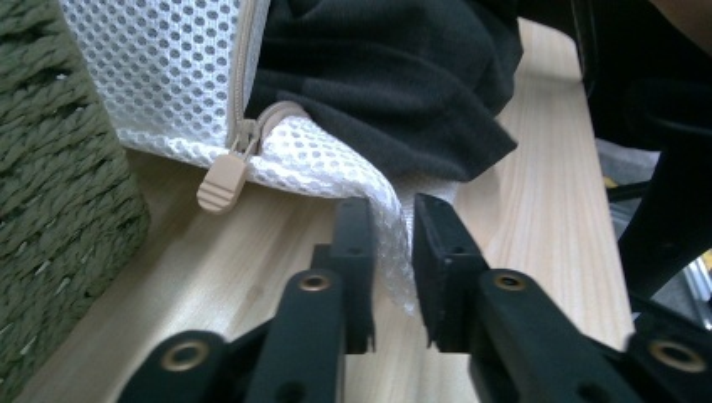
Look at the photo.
Which is closer: the basket seen at (57, 168), the point at (276, 365)?
(A) the basket seen at (57, 168) (B) the point at (276, 365)
B
Depth-wise, the point at (640, 289) or the point at (279, 59): which comes first?
(A) the point at (279, 59) (B) the point at (640, 289)
A
In this picture, how far from the camera is the point at (281, 41)?
(A) 4 in (B) 7 in (C) 25 in (D) 13 in
B
What distance is there between the basket seen at (57, 168) and the point at (279, 59)?
(A) 4 in (B) 9 in
A
Range to the point at (460, 140)?
(A) 14 in (B) 3 in (C) 28 in (D) 7 in
D
Camera distance of the point at (324, 262)?
(A) 9 in (B) 3 in (C) 5 in (D) 16 in
B
Could you estimate how far the point at (109, 190) is from the camera?
(A) 4 in (B) 2 in (C) 9 in
A
